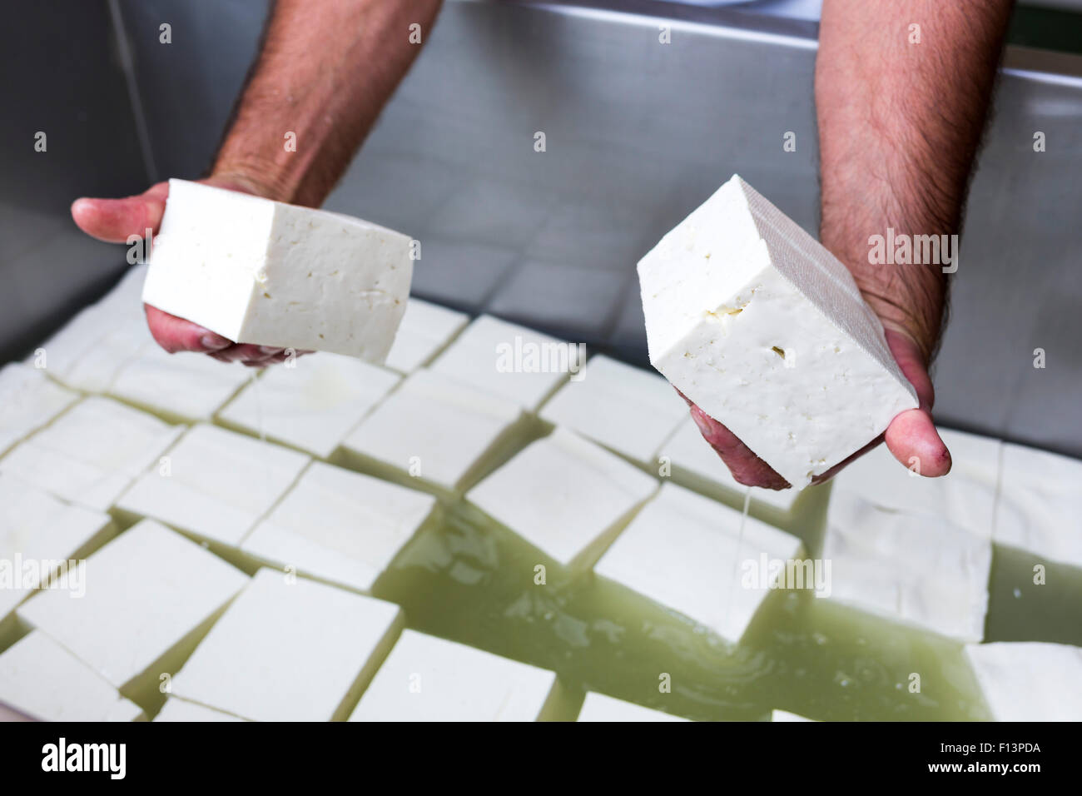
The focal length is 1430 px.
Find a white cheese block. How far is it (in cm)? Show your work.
Position in the image: (768, 334)
Edge pixels: (680, 223), (859, 449)
Size in the image = √((859 - 680)² + (449 - 223)²) = 288 px
True size ≈ 15.0 cm
Depth = focal length × true size / size in the image = 1430 × 15.0 / 288 = 74.5 cm
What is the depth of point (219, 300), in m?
0.839
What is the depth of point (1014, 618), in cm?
96.9
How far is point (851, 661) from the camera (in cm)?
93.5
